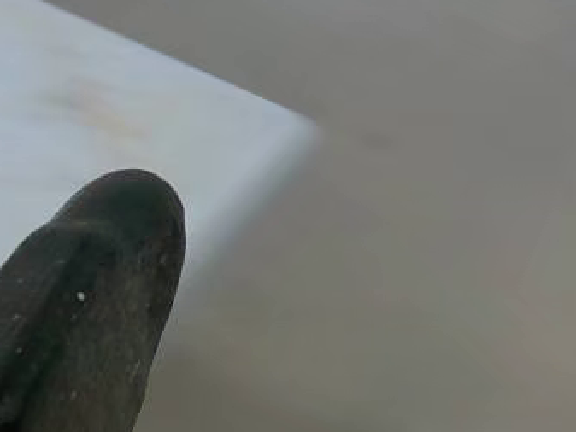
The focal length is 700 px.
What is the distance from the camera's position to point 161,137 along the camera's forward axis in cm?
42.2

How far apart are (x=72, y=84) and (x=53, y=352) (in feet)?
1.341

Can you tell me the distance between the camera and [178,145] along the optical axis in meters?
0.420

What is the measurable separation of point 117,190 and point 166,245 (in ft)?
0.037

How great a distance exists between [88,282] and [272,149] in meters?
0.384

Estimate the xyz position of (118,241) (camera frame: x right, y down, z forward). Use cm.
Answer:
(-1.9, 0.3, 8.1)

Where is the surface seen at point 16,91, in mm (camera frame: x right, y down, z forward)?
(-158, -74, 416)

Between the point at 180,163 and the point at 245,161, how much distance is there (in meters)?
0.044

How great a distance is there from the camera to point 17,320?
6.5cm

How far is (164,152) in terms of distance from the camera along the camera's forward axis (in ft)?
1.343

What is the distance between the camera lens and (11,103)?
0.404m

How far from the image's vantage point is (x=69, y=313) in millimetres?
68

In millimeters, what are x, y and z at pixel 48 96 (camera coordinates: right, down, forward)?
(-142, -72, 423)

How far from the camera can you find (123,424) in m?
0.084

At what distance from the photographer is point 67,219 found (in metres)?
0.086

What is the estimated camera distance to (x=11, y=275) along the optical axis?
71mm
